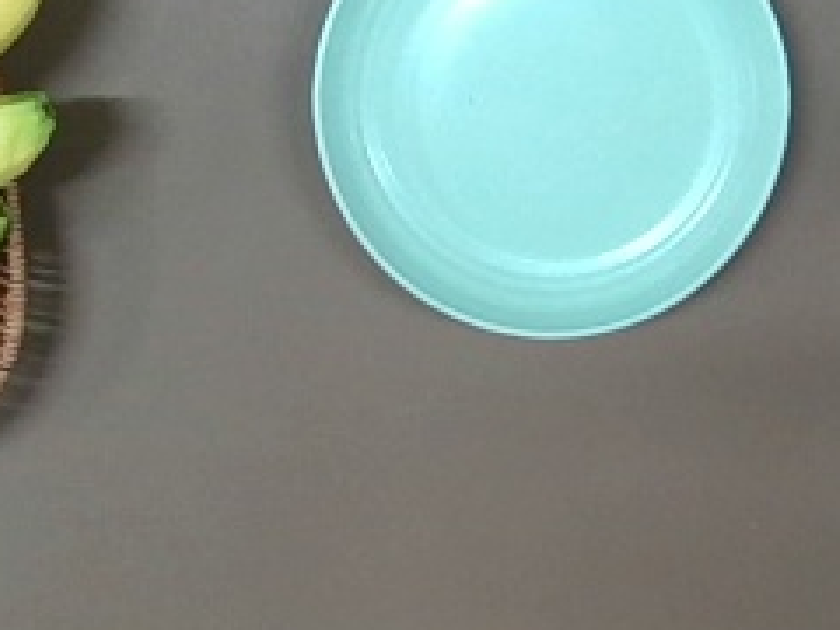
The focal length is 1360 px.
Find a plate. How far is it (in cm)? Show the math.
Pixel: (554, 78)
Opposite edges: (313, 99), (789, 99)
Apparent span = 789 - 313 = 476 px
True span: about 19.9 cm
Distance = focal length * true span / apparent span = 1360 * 19.9 / 476 = 56.9 cm
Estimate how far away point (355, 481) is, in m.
0.639
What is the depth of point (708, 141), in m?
0.587
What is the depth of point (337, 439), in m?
0.634
